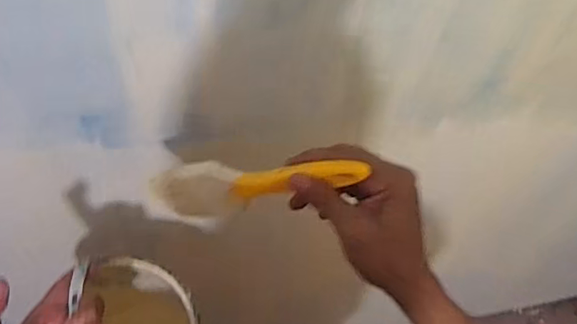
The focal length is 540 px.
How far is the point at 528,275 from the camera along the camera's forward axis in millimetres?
1472

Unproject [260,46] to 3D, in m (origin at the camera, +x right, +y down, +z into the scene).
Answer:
(-0.029, -0.115, 0.527)

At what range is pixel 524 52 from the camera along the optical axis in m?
0.627

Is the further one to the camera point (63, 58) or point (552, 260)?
point (552, 260)

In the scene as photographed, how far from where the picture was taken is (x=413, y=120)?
685 mm

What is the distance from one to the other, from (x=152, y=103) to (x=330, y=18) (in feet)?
0.665

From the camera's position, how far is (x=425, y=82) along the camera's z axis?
0.633 meters

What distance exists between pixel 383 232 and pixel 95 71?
0.307 meters

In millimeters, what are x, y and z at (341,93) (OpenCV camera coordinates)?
(59, -78, 611)

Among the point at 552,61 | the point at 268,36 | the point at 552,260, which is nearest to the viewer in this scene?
the point at 268,36

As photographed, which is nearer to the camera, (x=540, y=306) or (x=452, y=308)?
(x=452, y=308)

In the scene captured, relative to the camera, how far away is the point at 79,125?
0.560 m

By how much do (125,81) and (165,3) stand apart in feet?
0.321

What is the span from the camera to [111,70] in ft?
1.642

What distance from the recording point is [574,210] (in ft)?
4.210

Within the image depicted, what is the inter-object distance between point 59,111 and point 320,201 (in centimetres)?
30.5

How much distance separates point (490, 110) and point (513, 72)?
0.235 feet

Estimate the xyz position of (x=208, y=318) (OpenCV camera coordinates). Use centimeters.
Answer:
(-17.5, 33.7, 115.8)

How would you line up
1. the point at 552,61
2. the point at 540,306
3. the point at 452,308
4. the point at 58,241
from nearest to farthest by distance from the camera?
the point at 452,308 → the point at 552,61 → the point at 58,241 → the point at 540,306

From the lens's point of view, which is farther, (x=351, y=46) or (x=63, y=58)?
(x=351, y=46)

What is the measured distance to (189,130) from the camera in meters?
0.606

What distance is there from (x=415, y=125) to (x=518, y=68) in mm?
135

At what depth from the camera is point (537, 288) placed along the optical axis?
149.5 cm
